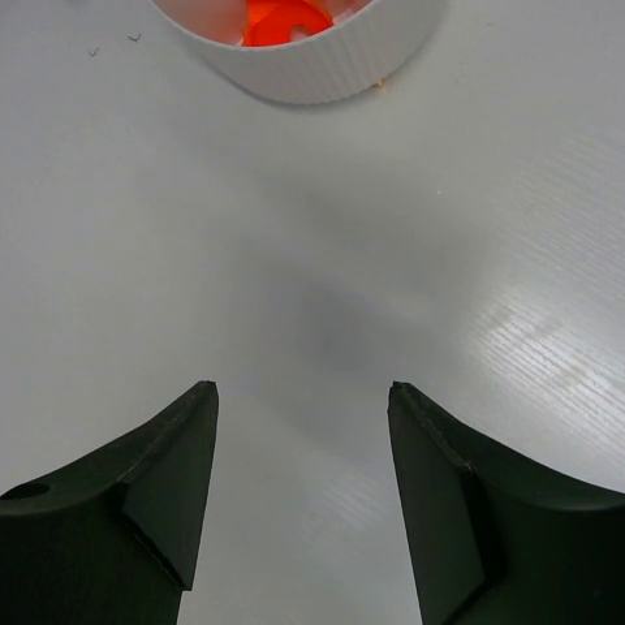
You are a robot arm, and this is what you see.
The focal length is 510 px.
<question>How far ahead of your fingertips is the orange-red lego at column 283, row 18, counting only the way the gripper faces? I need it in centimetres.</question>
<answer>The approach depth from the fingertips to the orange-red lego at column 283, row 18 is about 19.9cm.</answer>
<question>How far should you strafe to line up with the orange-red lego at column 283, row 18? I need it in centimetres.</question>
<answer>To line the gripper up with the orange-red lego at column 283, row 18, it needs to move 1.0cm to the left.</answer>
